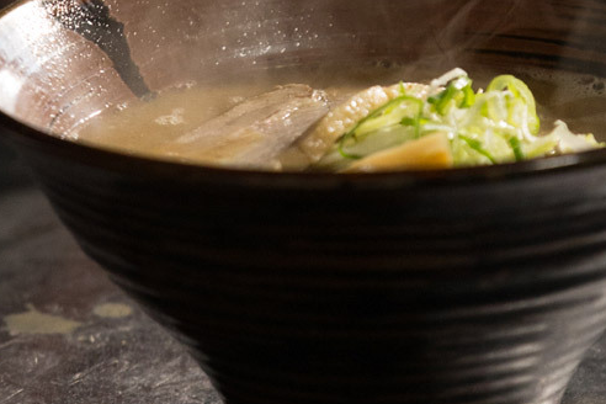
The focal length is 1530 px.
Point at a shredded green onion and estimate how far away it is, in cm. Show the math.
Location: (461, 122)
Endpoints: (340, 137), (601, 144)
Size in pixels = √((601 - 340)² + (144 - 137)²) = 261 px
Real size ≈ 6.0 cm
Depth = focal length · real size / size in pixels = 1530 · 6.0 / 261 = 35.2 cm
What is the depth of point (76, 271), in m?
0.48
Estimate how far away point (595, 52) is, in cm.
40.6
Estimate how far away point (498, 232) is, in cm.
28.4
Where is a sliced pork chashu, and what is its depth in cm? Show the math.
Location: (254, 128)
Endpoints: (169, 154), (328, 100)
Size in pixels = √((328 - 169)² + (154 - 100)²) = 168 px
Real size ≈ 4.2 cm
Depth = focal length · real size / size in pixels = 1530 · 4.2 / 168 = 38.2 cm
